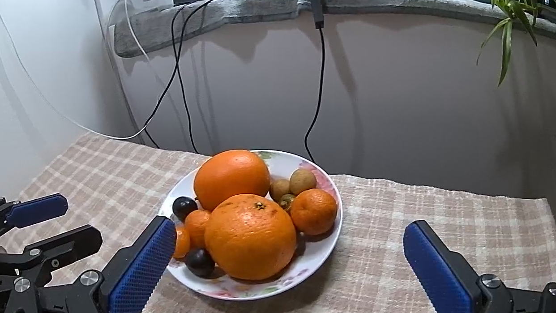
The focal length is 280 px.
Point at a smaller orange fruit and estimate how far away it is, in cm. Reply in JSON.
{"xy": [314, 210], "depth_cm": 21.2}
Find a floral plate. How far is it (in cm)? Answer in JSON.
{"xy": [282, 163], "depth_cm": 30.6}
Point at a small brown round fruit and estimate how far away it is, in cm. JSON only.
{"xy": [302, 181], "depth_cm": 25.8}
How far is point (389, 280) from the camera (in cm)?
20.5
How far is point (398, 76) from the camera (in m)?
0.372
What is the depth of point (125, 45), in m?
0.480
